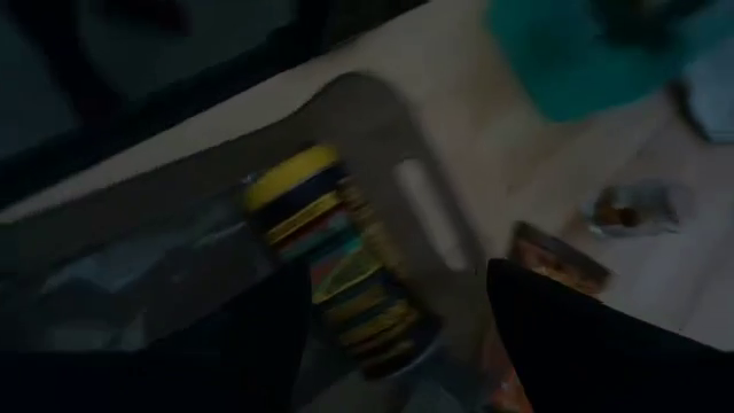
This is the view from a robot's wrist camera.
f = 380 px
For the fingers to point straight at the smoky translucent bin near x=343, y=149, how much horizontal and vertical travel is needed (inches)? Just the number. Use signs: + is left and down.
1, 0
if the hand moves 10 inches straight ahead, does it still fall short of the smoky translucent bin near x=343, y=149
No
